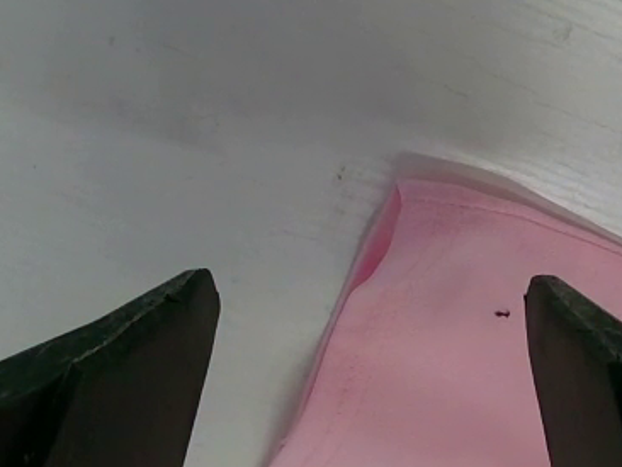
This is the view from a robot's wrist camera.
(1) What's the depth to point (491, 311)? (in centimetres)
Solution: approximately 19.7 centimetres
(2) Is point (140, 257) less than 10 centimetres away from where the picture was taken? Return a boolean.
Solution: false
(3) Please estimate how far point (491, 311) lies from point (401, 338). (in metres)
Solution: approximately 0.029 metres
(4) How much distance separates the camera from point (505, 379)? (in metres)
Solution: approximately 0.208 metres
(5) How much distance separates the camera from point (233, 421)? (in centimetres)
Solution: approximately 23.2 centimetres
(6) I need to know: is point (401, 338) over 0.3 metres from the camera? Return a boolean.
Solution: false
